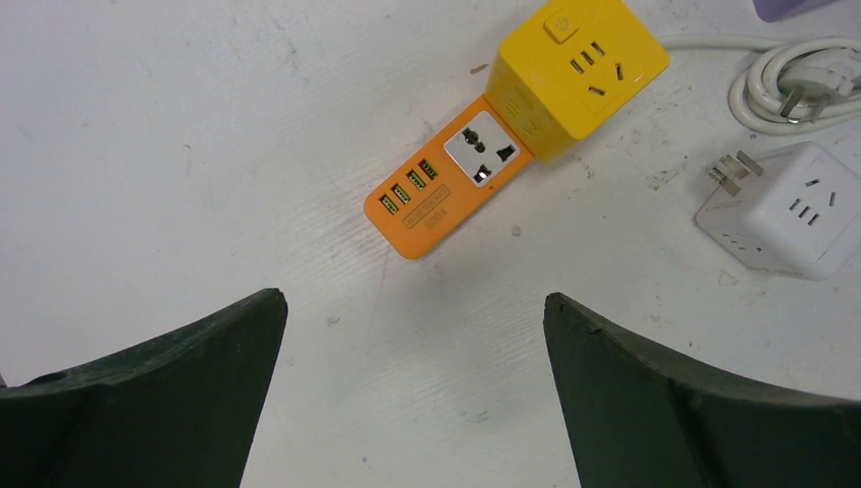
Prompt: With the plug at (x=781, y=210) as the reference, is the orange power strip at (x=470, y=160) to its left or right in the image?
Response: Left.

Prompt: For the plug, the stationary target, which direction must the yellow cube adapter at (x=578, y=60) be moved horizontally in the image?
Response: Right.

Prompt: If the robot picked up the yellow cube adapter and carried it over to the plug, would it move up or down in the image?
Response: Down.

Prompt: With the yellow cube adapter as the reference, is the orange power strip down or up on screen?
Response: Down.

